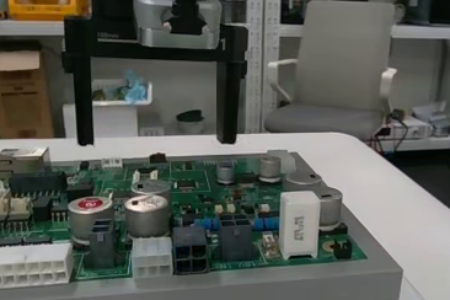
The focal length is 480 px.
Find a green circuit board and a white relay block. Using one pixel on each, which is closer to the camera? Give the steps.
Green circuit board: at (196, 191), depth: about 25.6 cm
White relay block: at (300, 215), depth: about 18.6 cm
Comparison: 18.6 < 25.6
Closer to the camera: white relay block
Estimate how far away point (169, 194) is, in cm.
21.3
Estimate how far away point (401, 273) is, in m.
0.186
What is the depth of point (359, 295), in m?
0.186
